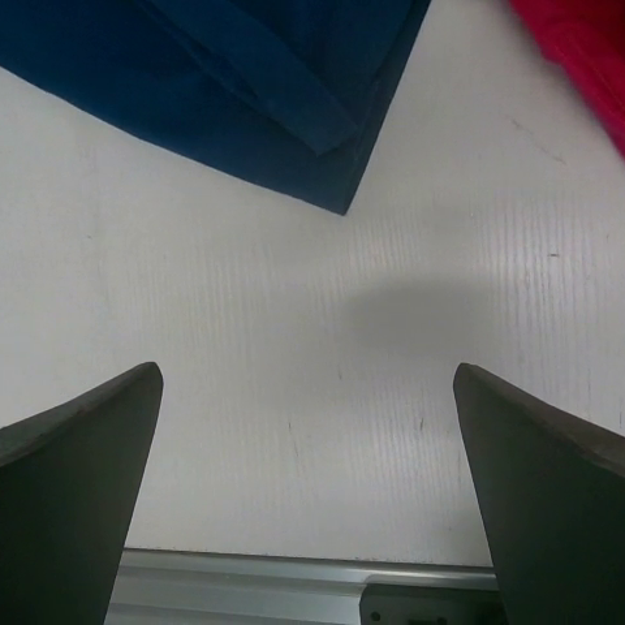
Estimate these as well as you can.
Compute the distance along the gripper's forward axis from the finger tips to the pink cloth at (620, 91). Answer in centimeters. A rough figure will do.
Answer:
It's 16 cm.
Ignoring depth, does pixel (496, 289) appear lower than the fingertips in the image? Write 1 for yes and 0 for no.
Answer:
0.
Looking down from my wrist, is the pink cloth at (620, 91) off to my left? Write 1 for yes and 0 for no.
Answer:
0
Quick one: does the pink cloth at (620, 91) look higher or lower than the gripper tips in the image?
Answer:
In the image, the pink cloth at (620, 91) appears higher than the gripper tips.
